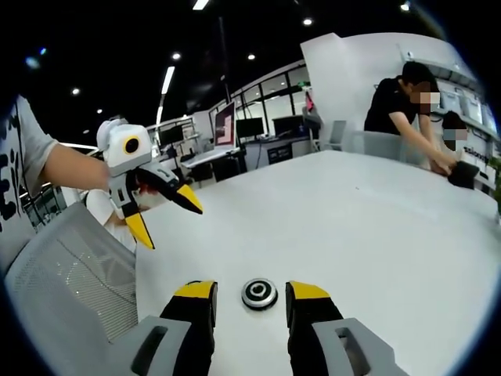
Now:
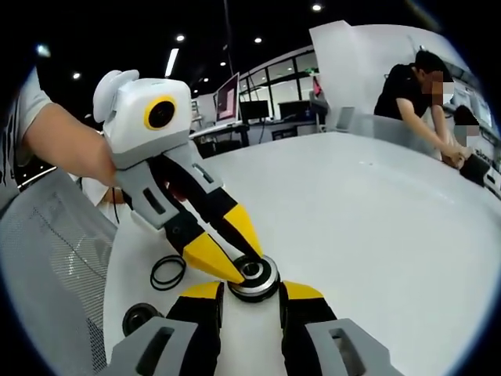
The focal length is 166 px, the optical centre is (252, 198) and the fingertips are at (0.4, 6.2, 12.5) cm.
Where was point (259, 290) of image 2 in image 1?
[264, 302]
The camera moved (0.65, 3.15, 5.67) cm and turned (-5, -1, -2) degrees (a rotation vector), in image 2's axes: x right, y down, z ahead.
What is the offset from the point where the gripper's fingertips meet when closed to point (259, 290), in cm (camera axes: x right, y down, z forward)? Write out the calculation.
Match in image 1: (264, 302)
Lens distortion: too large to triangulate
Depth ≈ 10.7 cm
Right of the camera ≈ 0.5 cm
Down from the camera ≈ 6.6 cm
From the fingertips = (right, down, depth) - fingertips = (0.5, 6.6, 10.7) - (0.4, 6.2, 12.5) = (0.1, 0.4, -1.8) cm
If I closed now, would that point be between the fingertips? yes
